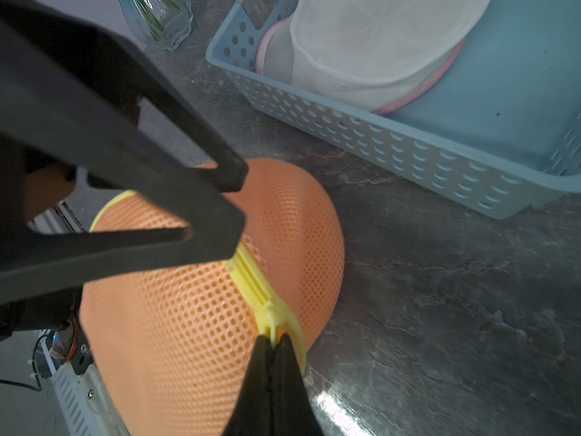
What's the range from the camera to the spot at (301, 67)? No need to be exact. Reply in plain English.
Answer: Relative to the camera, the spot at (301, 67) sits at a depth of 24 centimeters.
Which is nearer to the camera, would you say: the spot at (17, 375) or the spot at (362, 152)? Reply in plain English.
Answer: The nearer to the camera, of the spot at (17, 375) and the spot at (362, 152), is the spot at (362, 152).
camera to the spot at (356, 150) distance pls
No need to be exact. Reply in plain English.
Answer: Relative to the camera, the spot at (356, 150) sits at a depth of 23 centimeters.
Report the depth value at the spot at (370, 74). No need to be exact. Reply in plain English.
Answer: The spot at (370, 74) sits 21 centimeters from the camera.
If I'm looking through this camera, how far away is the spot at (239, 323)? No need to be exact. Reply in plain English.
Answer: Seen from the camera, the spot at (239, 323) lies at a depth of 9 centimeters.
